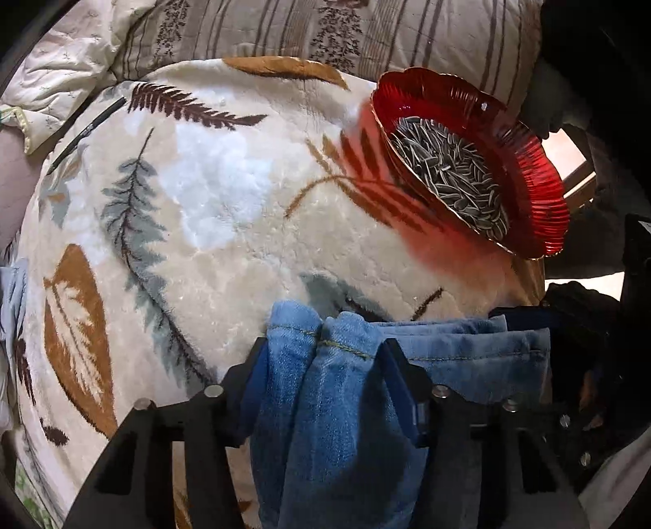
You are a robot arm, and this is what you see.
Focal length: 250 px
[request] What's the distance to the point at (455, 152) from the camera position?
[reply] roughly 0.185 metres
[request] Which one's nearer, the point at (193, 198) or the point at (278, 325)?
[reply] the point at (278, 325)
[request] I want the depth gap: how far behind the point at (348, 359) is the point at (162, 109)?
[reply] roughly 0.080 metres
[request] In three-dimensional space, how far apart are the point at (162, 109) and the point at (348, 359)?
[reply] roughly 0.301 metres
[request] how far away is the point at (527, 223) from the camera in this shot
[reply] roughly 0.169 metres
